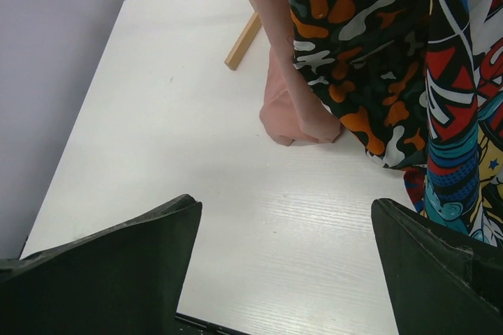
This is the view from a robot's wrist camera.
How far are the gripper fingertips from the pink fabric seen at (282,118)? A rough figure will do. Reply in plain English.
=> The Euclidean distance from the gripper fingertips to the pink fabric is 34 centimeters.
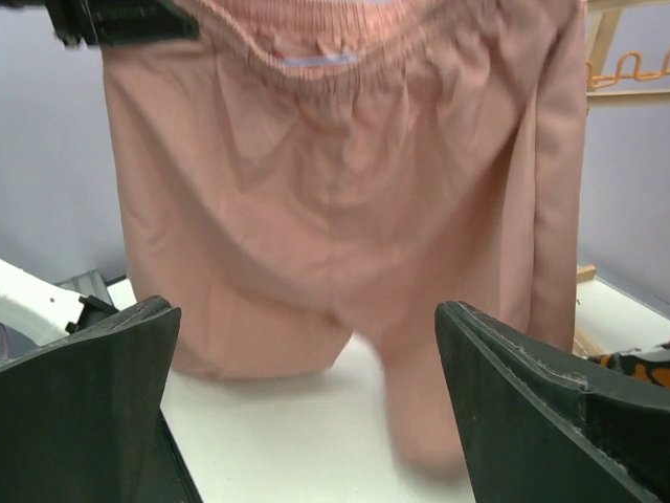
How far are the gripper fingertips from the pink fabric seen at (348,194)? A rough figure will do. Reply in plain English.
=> The Euclidean distance from the gripper fingertips to the pink fabric is 30 centimeters.
